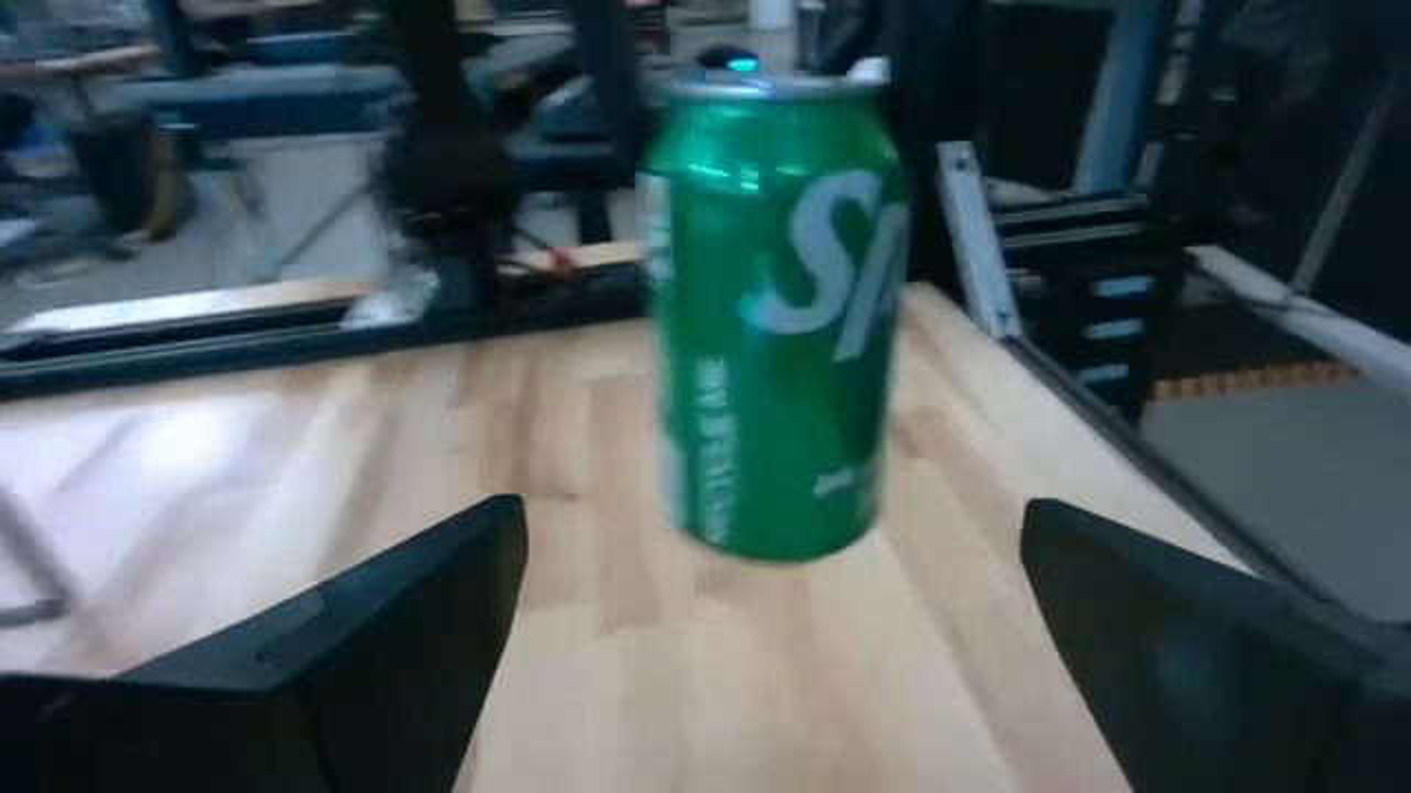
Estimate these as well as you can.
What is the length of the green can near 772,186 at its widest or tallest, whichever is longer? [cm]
Approximately 11.9 centimetres
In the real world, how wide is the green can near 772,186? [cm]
Approximately 6.0 centimetres
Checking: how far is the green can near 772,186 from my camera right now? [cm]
Approximately 14.8 centimetres
